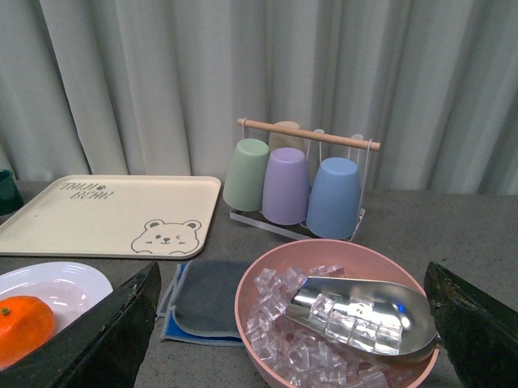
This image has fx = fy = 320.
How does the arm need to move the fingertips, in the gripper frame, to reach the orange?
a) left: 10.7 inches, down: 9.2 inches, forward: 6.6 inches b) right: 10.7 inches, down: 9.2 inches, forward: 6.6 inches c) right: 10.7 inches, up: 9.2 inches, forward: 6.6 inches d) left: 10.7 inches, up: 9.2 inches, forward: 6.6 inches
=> a
